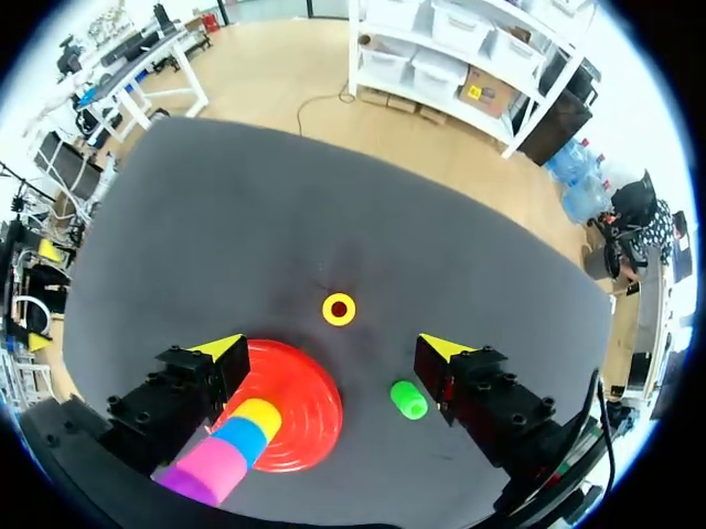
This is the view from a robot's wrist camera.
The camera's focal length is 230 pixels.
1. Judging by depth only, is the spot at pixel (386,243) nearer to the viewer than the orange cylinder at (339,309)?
no
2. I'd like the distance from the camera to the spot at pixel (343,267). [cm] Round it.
25 cm
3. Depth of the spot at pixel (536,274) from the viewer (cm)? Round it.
25 cm
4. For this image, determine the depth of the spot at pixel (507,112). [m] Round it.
1.03 m
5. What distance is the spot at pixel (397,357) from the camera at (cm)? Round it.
23 cm
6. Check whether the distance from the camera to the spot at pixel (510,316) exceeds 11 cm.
yes
